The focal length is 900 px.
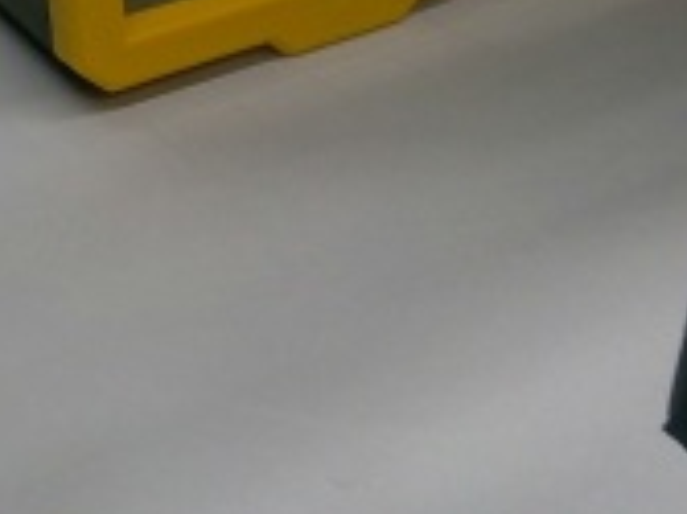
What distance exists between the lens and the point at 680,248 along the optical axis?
0.240 metres

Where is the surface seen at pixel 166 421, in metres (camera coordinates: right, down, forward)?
(-0.036, 0.034, 0.181)

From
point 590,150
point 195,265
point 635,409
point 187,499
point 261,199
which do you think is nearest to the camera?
point 187,499

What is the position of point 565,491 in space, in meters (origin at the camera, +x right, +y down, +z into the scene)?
(0.039, 0.043, 0.179)

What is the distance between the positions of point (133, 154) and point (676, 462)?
15.6 centimetres

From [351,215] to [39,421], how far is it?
101mm

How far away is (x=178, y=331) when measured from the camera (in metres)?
0.201

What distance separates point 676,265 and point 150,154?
139 millimetres

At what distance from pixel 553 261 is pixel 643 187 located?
0.045m

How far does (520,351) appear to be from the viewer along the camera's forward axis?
0.207 metres

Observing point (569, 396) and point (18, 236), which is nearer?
point (569, 396)

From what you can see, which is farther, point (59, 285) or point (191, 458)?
point (59, 285)

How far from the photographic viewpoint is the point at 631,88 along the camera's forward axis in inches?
11.95

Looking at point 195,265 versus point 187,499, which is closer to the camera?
point 187,499

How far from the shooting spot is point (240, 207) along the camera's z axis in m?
0.239

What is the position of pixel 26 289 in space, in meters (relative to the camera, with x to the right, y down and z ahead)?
(-0.076, 0.008, 0.206)

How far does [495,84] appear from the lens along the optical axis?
301 mm

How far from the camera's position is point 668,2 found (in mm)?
356

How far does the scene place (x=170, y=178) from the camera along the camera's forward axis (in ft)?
0.812

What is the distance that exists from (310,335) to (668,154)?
0.128 m

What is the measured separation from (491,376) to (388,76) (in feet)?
0.437

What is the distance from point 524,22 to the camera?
33.7 centimetres

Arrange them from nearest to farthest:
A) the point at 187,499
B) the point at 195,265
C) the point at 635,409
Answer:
1. the point at 187,499
2. the point at 635,409
3. the point at 195,265
